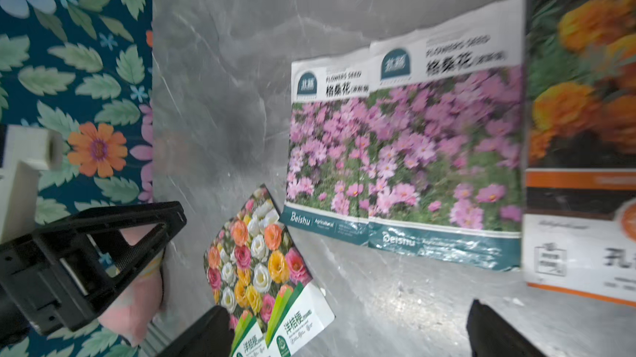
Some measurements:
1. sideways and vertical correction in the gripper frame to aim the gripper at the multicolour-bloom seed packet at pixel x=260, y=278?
4.3 inches to the left, then 6.5 inches down.
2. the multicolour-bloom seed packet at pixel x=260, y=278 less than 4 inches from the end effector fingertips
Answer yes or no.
No.
